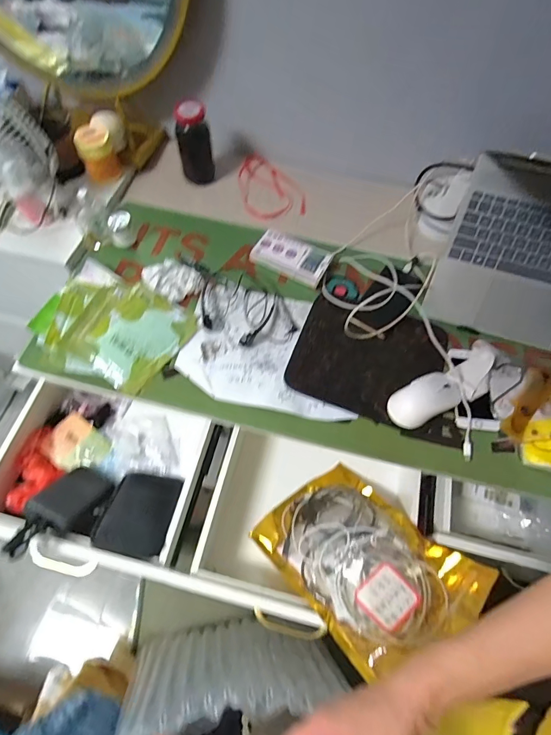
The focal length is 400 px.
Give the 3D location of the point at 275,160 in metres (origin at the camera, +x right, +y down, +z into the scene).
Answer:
(-0.001, -0.452, 0.875)

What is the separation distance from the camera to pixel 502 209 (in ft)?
1.954

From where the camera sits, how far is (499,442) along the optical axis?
0.587 meters

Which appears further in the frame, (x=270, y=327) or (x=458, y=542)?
(x=270, y=327)

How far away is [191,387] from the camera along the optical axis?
619 mm

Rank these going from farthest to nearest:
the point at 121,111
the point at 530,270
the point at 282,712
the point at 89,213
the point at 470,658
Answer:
1. the point at 121,111
2. the point at 89,213
3. the point at 530,270
4. the point at 282,712
5. the point at 470,658

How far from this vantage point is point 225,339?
0.650 m

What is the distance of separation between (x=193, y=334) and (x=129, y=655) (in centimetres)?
54.8

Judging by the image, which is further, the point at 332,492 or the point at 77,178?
the point at 77,178

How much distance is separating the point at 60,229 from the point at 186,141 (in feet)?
1.002

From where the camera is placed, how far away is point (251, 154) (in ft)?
2.882

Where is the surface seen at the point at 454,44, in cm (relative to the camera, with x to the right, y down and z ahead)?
(19.5, -35.3, 43.7)

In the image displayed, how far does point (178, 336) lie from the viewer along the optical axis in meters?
0.664

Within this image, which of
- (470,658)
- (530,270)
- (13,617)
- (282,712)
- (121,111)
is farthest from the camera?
(13,617)

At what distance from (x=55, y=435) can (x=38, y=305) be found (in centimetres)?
39.3

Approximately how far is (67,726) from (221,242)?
29.14 inches

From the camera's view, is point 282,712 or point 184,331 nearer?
point 282,712

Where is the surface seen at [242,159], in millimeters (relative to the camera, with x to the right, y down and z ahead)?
(-74, -468, 900)

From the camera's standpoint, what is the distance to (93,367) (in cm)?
60.7

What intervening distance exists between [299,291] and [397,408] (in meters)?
0.273

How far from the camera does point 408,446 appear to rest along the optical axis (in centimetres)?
58.5

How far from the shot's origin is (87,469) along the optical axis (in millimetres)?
651

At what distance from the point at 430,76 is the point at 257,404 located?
496 millimetres
